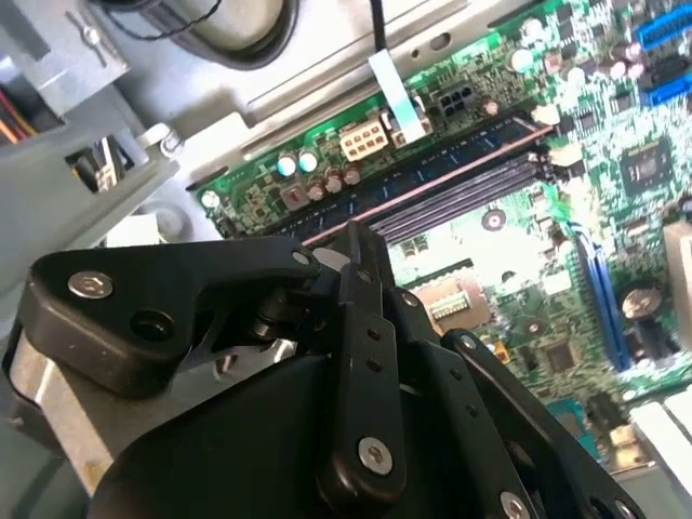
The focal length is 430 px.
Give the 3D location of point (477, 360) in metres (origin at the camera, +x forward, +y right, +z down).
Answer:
(0.107, 0.033, 0.026)

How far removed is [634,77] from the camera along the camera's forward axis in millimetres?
178

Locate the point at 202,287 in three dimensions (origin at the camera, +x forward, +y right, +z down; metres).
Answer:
(0.083, -0.028, 0.005)

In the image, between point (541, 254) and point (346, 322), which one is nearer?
point (346, 322)

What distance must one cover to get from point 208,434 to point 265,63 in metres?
0.164

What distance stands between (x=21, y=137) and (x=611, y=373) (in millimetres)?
333

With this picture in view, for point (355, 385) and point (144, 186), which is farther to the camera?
point (144, 186)

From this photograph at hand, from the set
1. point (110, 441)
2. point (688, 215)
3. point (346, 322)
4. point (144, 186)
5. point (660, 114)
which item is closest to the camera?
point (110, 441)

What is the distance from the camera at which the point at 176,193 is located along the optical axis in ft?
0.705

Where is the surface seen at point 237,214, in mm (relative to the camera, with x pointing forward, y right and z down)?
(210, -53, -22)

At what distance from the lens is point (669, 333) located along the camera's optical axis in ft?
0.798

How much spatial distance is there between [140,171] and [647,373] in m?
0.304

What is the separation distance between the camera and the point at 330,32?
18.4cm

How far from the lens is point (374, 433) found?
66 millimetres

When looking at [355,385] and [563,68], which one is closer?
[355,385]

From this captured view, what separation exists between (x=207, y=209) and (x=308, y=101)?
71mm

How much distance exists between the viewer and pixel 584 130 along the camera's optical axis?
0.190 m

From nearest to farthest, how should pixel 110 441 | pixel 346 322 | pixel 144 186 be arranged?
pixel 110 441 < pixel 346 322 < pixel 144 186

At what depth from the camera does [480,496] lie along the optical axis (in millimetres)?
64

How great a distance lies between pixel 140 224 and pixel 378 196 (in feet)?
0.345

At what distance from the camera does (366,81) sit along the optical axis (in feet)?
0.621

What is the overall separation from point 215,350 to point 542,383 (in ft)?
0.769

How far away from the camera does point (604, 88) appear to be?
0.182 m
